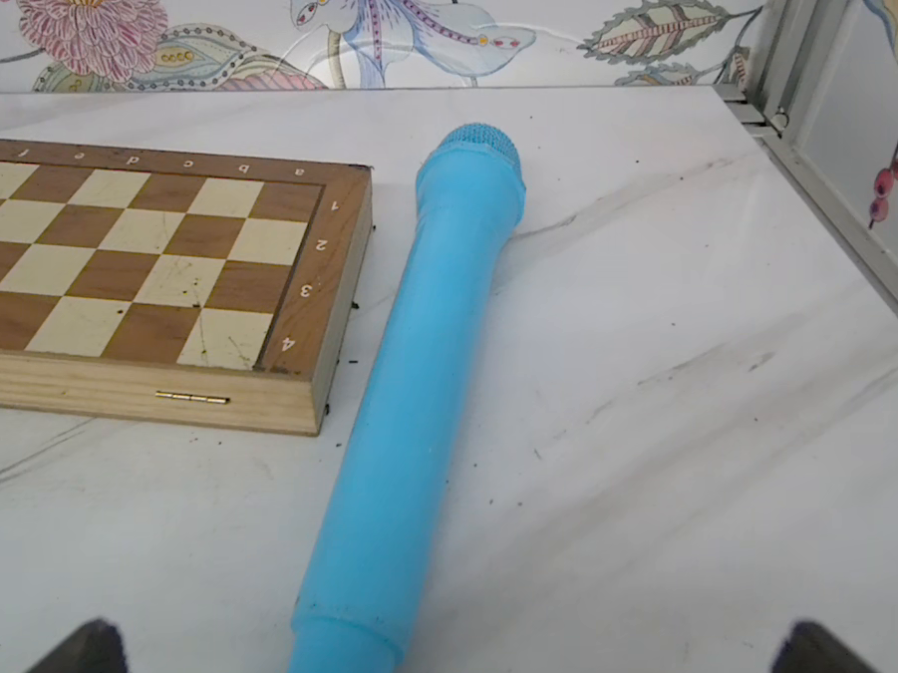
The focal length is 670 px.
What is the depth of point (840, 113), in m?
0.425
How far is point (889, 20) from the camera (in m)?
0.388
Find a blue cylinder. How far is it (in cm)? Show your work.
Pixel: (412, 415)
Edge pixels: (355, 423), (453, 450)
Apparent span = √((453 − 355)² + (450 − 423)²) = 102 px
Real span ≈ 3.0 cm
Distance from the camera = focal length × real span ÷ apparent span = 670 × 3.0 ÷ 102 = 19.7 cm
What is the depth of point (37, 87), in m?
0.446
